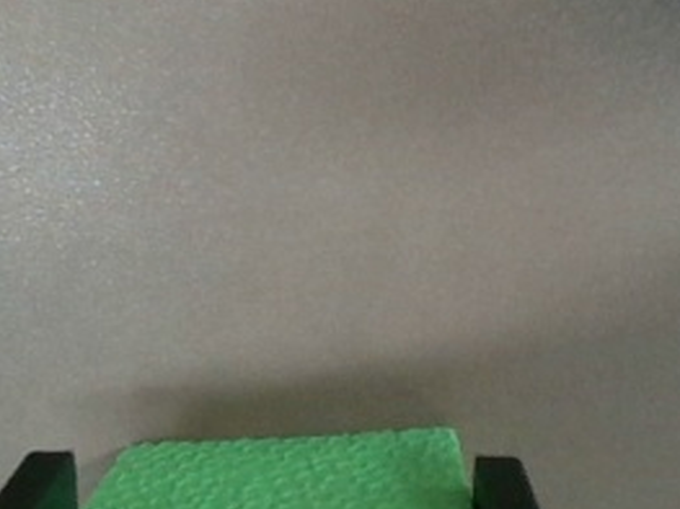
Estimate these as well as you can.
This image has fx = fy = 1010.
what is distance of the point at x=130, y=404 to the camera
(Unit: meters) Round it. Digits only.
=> 0.19
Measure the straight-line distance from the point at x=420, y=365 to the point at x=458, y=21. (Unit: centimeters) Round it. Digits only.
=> 6
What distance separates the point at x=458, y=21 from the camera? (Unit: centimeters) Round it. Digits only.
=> 17
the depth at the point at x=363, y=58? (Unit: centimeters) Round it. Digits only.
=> 18
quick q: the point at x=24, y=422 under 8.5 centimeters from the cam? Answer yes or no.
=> no
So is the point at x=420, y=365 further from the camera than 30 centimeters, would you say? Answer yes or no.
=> no
